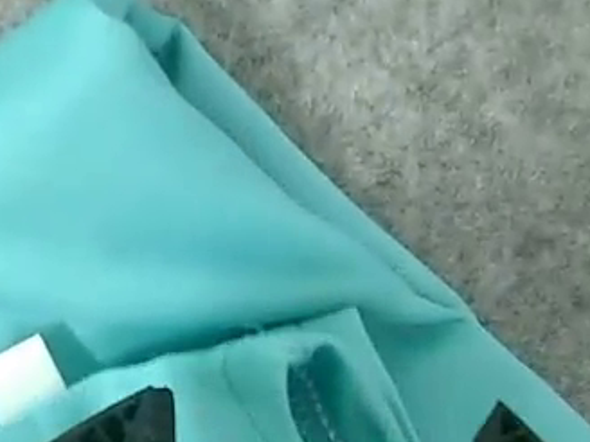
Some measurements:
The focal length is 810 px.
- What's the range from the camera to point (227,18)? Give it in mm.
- 170 millimetres
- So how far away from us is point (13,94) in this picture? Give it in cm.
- 13.1 centimetres
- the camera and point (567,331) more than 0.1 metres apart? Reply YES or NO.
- YES
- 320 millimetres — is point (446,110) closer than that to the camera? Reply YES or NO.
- YES
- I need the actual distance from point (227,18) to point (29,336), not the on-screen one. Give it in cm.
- 7.6 centimetres
